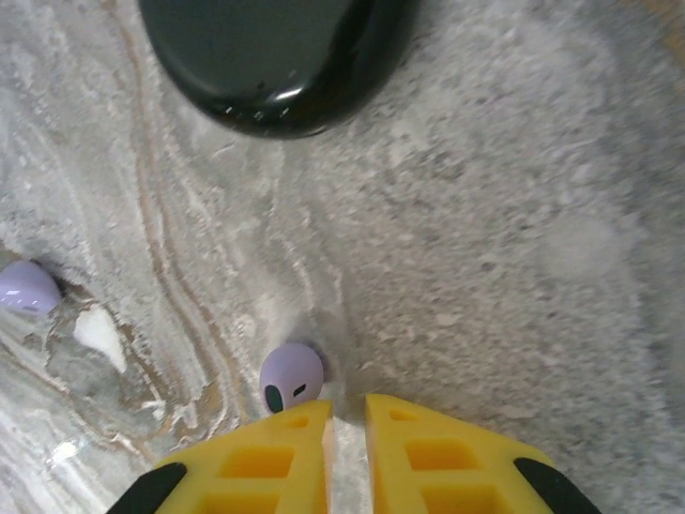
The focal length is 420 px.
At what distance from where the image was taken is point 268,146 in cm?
8.8

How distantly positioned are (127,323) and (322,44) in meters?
0.096

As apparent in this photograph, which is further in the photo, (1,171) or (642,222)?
(1,171)

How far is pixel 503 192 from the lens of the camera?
7.3 centimetres

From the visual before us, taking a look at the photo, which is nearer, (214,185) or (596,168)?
(596,168)

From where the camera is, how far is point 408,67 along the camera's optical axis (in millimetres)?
74

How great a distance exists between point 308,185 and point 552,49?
49 mm

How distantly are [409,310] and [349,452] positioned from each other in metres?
0.041

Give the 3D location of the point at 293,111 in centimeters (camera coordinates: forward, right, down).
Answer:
(6.6, -0.8, -2.3)

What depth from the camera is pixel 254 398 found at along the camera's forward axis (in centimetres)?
10.7

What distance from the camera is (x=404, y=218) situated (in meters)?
0.081

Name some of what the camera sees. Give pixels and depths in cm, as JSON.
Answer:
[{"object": "black round puck", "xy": [273, 55], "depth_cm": 6.2}]

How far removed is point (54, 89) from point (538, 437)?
0.140 m

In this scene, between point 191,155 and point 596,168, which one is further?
point 191,155

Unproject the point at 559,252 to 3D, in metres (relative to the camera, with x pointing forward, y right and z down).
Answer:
(0.072, 0.037, -0.001)

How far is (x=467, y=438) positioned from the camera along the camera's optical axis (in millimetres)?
70

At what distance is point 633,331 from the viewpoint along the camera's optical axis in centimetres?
7.1

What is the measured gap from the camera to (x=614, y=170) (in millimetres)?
66
